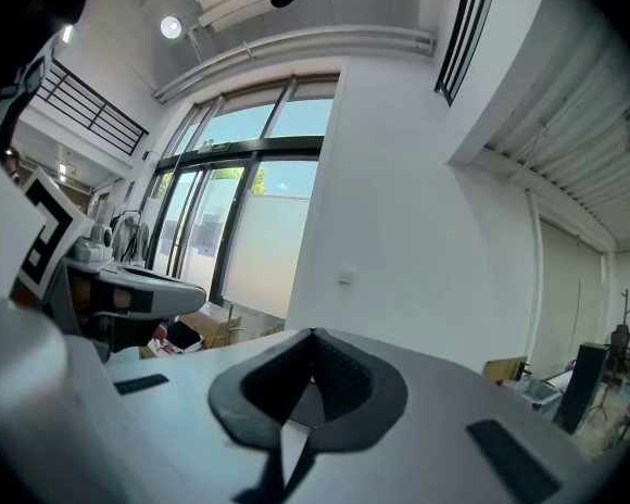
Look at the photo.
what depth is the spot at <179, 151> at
The depth is 7.4 ft.

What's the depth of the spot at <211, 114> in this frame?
Looks like 7.5 ft.

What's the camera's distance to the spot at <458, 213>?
That's 3.4 ft.

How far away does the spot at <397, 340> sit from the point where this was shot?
Roughly 3.2 ft from the viewpoint.

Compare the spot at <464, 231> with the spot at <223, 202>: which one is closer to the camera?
The spot at <464, 231> is the nearer one.

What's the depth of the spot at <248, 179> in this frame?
It's 5.8 ft away.

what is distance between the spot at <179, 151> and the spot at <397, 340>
Looks like 13.9 ft.

